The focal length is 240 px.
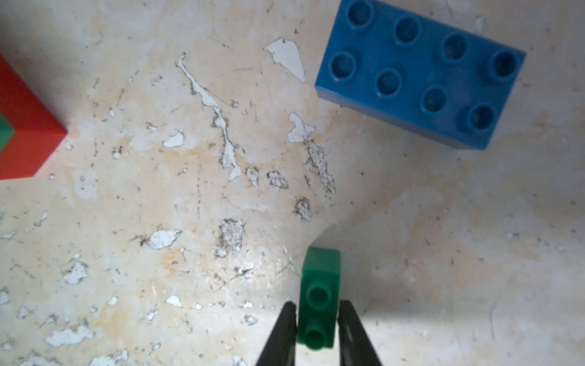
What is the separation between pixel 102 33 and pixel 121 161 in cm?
5.4

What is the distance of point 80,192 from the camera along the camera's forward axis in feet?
0.416

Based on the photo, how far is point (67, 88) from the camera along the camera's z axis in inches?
4.73

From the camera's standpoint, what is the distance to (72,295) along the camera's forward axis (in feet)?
0.447

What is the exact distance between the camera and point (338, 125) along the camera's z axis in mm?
100

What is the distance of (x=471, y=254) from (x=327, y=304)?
0.222 ft

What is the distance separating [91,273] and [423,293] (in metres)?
0.167

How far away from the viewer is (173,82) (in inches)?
4.35

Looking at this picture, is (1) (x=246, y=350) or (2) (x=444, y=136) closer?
(2) (x=444, y=136)

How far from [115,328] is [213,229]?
0.078m

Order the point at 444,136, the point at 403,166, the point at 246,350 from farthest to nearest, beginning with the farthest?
the point at 246,350
the point at 403,166
the point at 444,136

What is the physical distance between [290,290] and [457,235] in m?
0.079

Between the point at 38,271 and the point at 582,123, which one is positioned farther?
the point at 38,271

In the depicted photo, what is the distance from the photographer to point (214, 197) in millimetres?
115

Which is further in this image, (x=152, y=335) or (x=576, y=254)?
(x=152, y=335)

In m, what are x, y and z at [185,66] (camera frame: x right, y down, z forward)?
(-0.047, -0.049, 0.109)

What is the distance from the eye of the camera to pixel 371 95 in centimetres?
7.9

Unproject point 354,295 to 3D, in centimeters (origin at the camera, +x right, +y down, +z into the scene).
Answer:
(3.0, 4.9, 11.0)

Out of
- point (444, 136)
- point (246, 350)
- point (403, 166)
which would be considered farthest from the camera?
point (246, 350)

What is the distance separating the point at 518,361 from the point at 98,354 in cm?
21.2

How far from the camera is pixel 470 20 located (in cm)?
8.6

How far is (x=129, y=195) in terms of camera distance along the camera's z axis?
122mm

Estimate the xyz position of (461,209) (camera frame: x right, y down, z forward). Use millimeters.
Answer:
(73, 11, 96)
